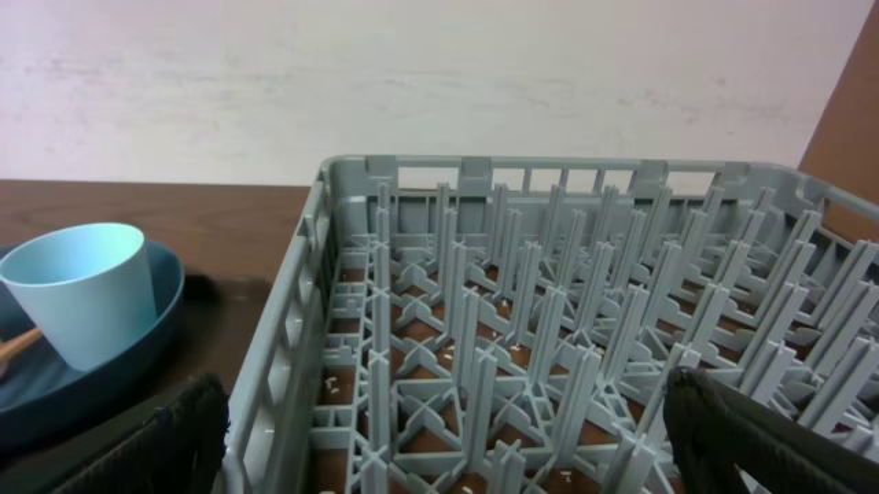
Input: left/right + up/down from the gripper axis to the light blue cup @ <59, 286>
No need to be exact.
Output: left: 0.22m; down: 0.06m
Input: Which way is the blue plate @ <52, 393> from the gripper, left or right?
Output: left
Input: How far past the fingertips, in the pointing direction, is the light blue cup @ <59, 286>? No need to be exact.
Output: 0.15m
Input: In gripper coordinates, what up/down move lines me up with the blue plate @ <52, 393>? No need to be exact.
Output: down: 0.10m
